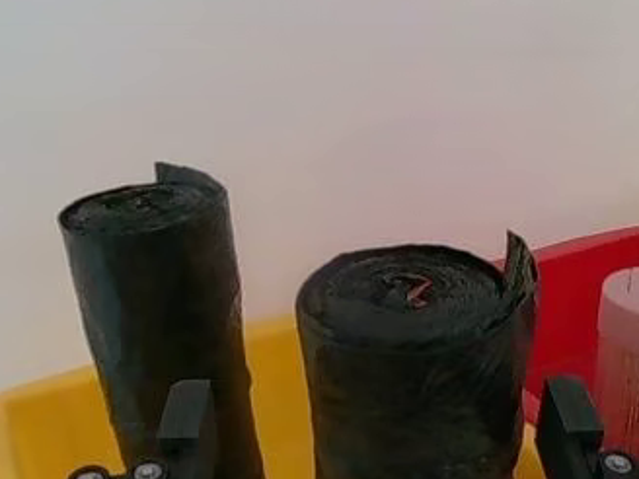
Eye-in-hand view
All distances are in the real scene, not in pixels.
Estimate the distance that separates the spot at 614,176 and the spot at 14,417. 39.2 centimetres.
Give an estimate of the distance between the spot at 423,168 and the spot at 501,185. 6.0 centimetres.
Order the spot at 14,417 and the spot at 614,176 by distance to the camera: which is closest? The spot at 14,417.
